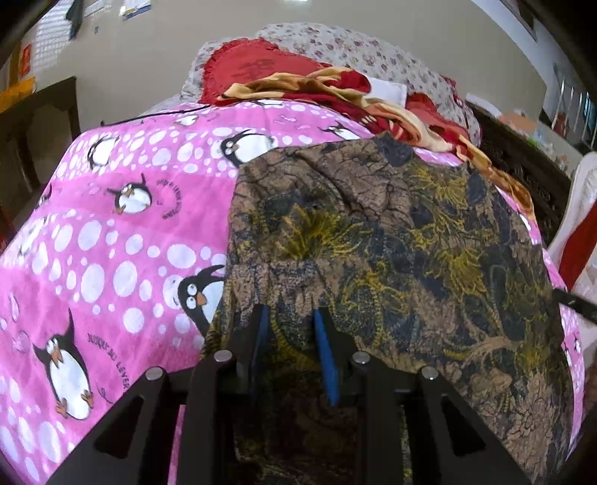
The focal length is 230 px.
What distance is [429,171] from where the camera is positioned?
19.4 centimetres

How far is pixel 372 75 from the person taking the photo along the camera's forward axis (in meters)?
0.607

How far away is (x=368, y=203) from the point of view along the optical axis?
6.33 inches

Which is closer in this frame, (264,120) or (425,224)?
(425,224)

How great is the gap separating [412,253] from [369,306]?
0.059 metres

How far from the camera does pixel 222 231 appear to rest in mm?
149

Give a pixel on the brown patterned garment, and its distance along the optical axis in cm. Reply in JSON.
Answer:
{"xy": [391, 238], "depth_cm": 15.5}

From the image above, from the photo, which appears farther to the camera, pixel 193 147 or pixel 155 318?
pixel 193 147

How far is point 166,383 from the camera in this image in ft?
0.200

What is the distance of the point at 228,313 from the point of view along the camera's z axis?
0.370 ft

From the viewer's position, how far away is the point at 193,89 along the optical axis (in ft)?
2.018

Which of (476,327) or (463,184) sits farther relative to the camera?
(463,184)

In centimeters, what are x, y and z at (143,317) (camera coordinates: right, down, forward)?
(-7.7, 3.3, 10.1)

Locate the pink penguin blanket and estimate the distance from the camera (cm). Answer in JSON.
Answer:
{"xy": [105, 223], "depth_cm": 12.1}

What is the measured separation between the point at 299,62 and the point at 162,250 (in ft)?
2.245

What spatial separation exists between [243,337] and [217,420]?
1.67 inches

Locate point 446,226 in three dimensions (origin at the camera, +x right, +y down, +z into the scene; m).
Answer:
(0.149, -0.027, 0.177)

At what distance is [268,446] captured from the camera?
7.5 cm
